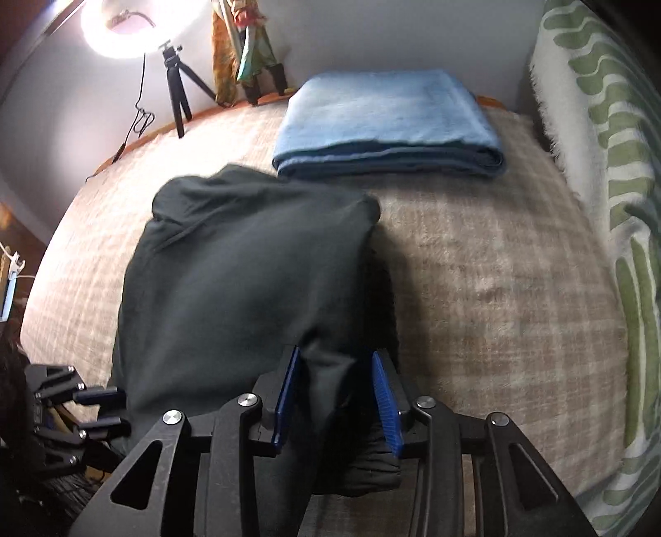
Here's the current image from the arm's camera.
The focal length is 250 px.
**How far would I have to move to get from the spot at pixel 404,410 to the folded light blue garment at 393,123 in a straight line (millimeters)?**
260 mm

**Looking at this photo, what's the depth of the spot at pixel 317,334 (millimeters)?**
116 mm

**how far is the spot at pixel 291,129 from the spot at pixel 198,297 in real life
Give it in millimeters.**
212 mm

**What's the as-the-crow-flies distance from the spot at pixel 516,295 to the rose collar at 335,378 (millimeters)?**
I don't see any rose collar in this image.

